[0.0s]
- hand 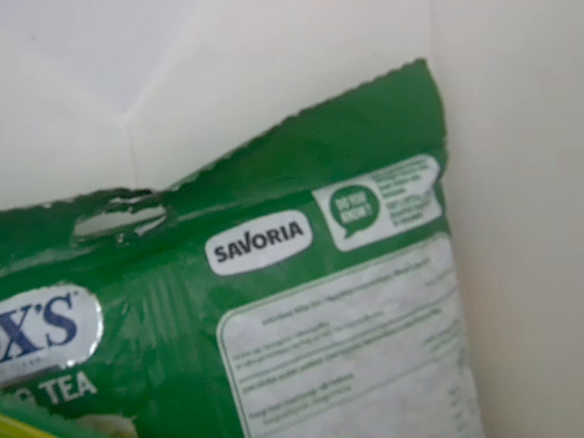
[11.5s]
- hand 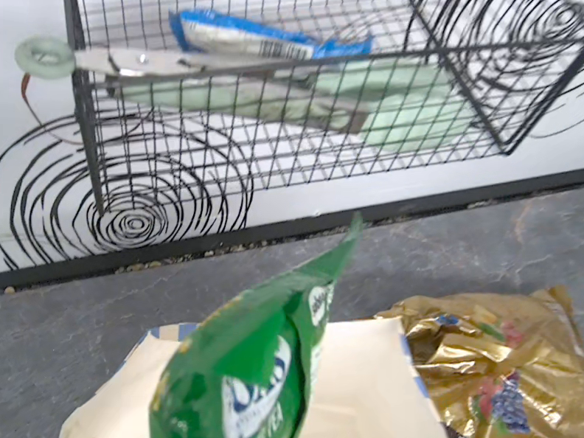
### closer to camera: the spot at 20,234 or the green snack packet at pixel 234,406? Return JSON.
{"value": "green snack packet at pixel 234,406"}

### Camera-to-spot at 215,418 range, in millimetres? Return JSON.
{"value_mm": 85}

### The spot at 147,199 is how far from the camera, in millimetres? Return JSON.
{"value_mm": 570}

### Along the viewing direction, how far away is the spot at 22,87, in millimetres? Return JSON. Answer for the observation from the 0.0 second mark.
{"value_mm": 96}

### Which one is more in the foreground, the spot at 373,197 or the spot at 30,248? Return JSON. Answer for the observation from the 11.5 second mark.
{"value": "spot at 30,248"}

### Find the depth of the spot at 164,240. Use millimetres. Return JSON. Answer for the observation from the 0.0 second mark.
{"value_mm": 97}

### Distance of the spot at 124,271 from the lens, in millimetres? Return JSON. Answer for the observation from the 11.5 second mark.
{"value_mm": 572}

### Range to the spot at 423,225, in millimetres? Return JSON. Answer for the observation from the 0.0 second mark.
{"value_mm": 114}

